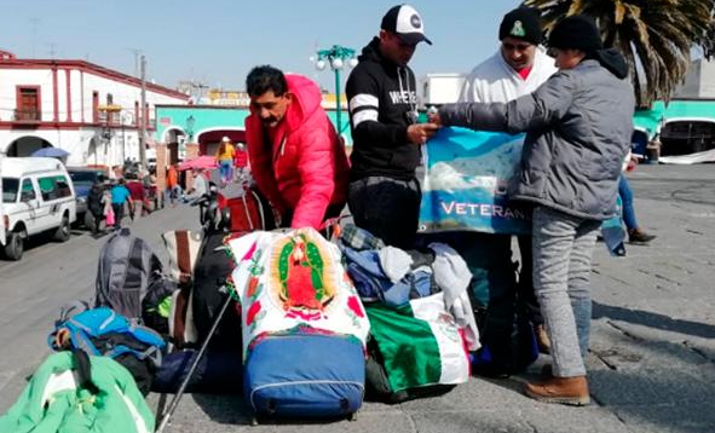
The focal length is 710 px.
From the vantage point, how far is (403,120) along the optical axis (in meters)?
4.16

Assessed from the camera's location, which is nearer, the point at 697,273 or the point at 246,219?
the point at 246,219

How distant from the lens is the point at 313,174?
4.02 m

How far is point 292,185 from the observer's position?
14.1 ft

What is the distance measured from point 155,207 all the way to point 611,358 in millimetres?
28594

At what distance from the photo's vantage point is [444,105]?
3.48 m

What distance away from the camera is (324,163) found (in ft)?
13.3

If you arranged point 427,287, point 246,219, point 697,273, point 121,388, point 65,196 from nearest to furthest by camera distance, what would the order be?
1. point 121,388
2. point 427,287
3. point 246,219
4. point 697,273
5. point 65,196

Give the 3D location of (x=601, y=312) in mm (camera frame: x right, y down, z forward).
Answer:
(1826, 719, 5309)

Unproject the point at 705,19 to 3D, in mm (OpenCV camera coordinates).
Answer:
(11018, -6219, 22505)

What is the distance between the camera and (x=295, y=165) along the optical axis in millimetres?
4146

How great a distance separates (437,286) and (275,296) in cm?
89

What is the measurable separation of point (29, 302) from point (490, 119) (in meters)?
9.07

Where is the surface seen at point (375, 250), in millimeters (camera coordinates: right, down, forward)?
(99, 188, 3858)

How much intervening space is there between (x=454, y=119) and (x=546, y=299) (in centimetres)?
99

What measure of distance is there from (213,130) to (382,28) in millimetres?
40453

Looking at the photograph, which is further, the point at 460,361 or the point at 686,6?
the point at 686,6

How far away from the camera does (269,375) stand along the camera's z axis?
3.13 meters

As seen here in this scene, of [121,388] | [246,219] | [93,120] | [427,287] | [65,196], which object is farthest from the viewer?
[93,120]

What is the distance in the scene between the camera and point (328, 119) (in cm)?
416

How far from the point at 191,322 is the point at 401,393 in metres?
1.33

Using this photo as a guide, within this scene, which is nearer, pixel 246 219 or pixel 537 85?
pixel 537 85

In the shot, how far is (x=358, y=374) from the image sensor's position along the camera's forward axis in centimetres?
320
